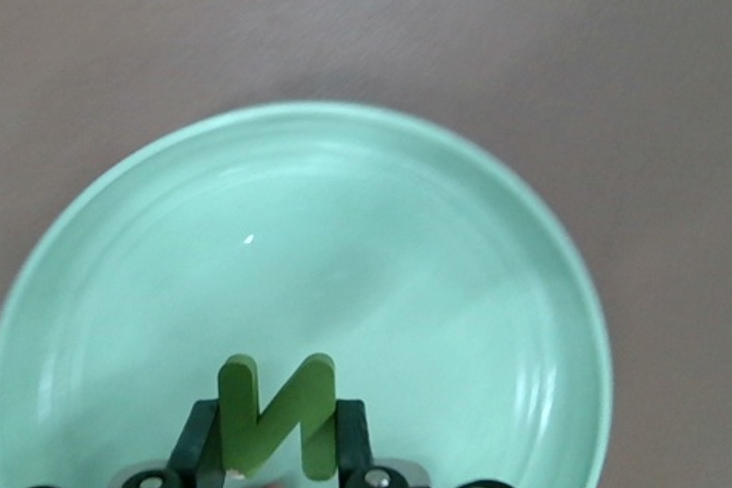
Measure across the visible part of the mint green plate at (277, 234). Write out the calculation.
True size ≈ 19.0 cm
Edges: (10, 294), (601, 321)
Size in pixels = √((601 − 10)² + (321 − 294)²) = 592 px
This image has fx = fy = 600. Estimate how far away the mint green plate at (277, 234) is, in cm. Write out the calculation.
Depth = focal length × true size ÷ size in pixels = 600 × 19.0 ÷ 592 = 19.3 cm
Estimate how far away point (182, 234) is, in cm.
19.7
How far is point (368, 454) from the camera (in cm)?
12.9
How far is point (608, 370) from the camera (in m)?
0.200
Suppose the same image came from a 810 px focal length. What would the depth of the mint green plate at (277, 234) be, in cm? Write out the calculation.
Depth = focal length × true size ÷ size in pixels = 810 × 19.0 ÷ 592 = 26.0 cm
